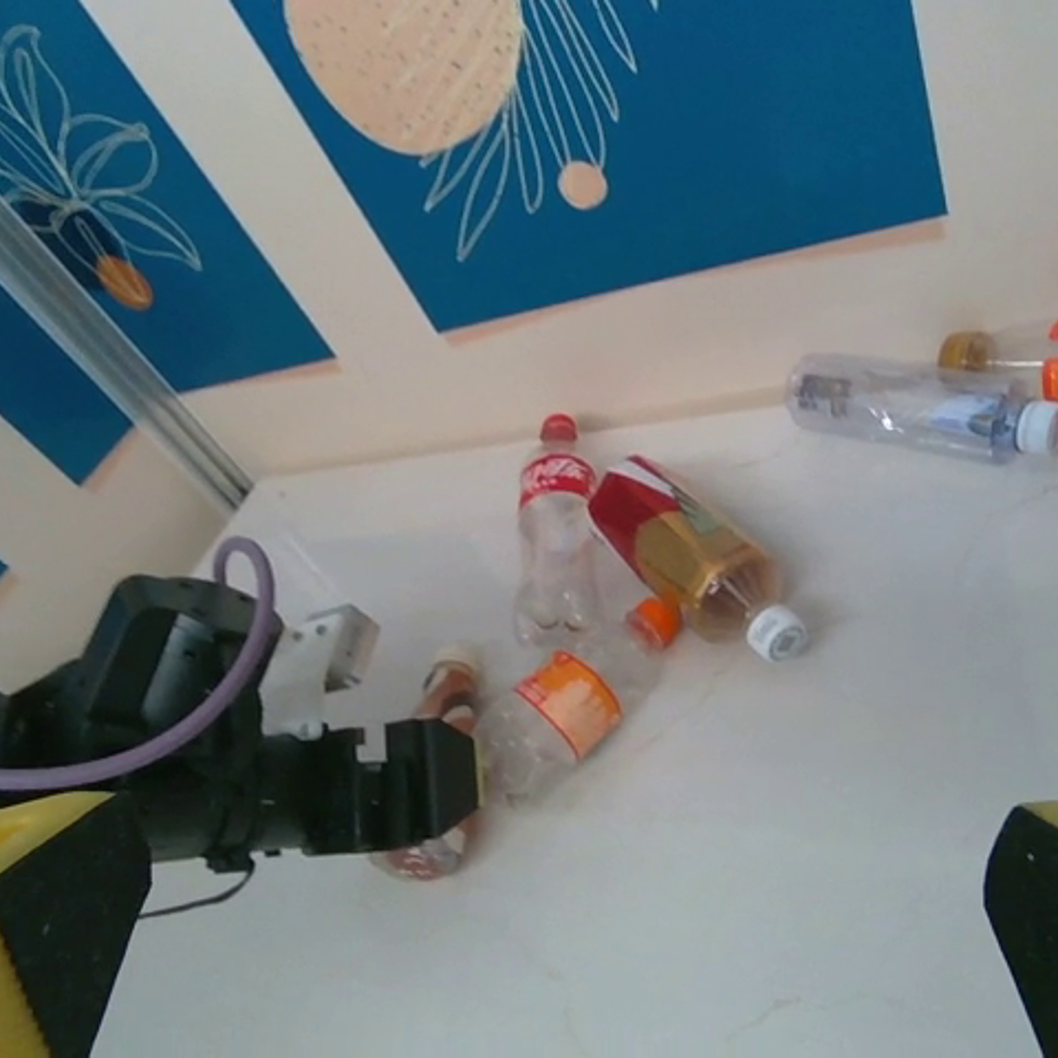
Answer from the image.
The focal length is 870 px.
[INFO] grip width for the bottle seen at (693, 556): 6.2 centimeters
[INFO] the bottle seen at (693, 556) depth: 53.0 centimeters
